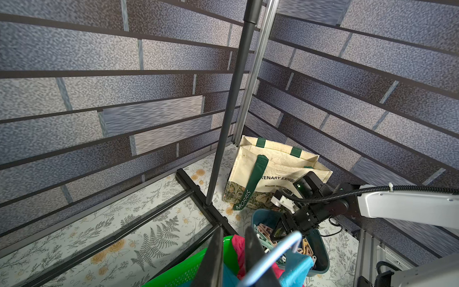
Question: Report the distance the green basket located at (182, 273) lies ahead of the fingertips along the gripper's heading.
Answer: That'd be 0.138 m.

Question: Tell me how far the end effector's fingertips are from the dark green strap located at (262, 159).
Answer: I'd put it at 0.445 m.

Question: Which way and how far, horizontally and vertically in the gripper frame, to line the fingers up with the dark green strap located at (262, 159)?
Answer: Move 0.099 m right and 0.198 m down.

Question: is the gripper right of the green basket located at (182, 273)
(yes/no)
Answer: yes

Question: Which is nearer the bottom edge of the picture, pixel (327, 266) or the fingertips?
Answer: Pixel (327, 266) is nearer the bottom of the picture than the fingertips.

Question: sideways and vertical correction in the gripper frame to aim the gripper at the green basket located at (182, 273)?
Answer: Move 0.112 m left and 0.323 m down.

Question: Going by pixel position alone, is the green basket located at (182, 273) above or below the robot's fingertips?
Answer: The green basket located at (182, 273) appears below the robot's fingertips in the shot.

